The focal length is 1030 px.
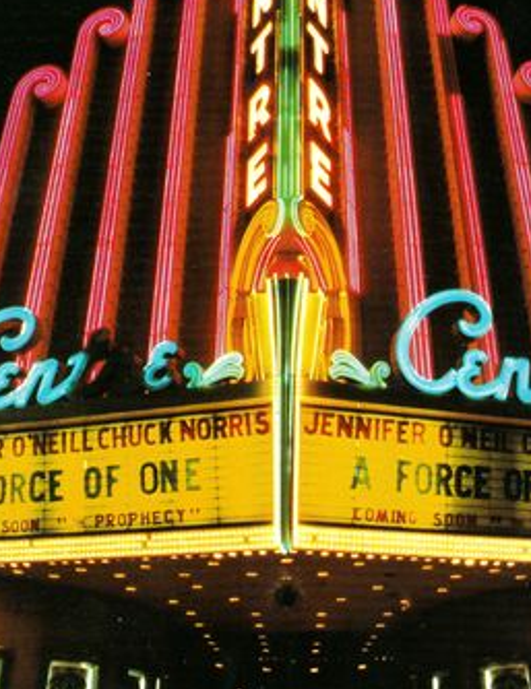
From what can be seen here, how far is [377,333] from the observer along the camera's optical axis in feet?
55.1

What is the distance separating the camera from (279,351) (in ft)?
39.1

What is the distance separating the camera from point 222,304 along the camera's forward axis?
50.8 ft

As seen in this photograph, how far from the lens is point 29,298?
17160 millimetres

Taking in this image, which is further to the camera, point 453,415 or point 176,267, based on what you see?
point 176,267

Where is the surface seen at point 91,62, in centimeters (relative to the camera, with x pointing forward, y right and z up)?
(1939, -330, 536)

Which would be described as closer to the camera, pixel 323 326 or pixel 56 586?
pixel 323 326

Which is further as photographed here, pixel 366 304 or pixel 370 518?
pixel 366 304

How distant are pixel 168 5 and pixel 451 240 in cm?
744

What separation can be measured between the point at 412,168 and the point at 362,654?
10.5 metres

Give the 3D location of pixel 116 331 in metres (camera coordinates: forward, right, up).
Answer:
(17.35, -2.49, 0.23)

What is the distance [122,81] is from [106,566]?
9.03 meters

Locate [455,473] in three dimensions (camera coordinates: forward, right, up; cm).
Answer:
(1273, 232, -157)

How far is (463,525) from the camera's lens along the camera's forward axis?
12.8m

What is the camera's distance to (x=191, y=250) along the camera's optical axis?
17.5m

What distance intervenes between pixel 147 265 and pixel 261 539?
283 inches

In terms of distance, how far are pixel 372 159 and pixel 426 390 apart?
685 cm

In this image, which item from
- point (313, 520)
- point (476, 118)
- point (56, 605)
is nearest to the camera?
point (313, 520)

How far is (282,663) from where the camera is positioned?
2309 centimetres

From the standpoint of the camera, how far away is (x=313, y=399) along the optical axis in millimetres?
11853

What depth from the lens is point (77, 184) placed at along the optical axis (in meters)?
18.8

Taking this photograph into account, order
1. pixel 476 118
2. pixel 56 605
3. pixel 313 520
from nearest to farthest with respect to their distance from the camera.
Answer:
1. pixel 313 520
2. pixel 56 605
3. pixel 476 118

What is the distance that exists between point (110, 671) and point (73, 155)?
890 cm
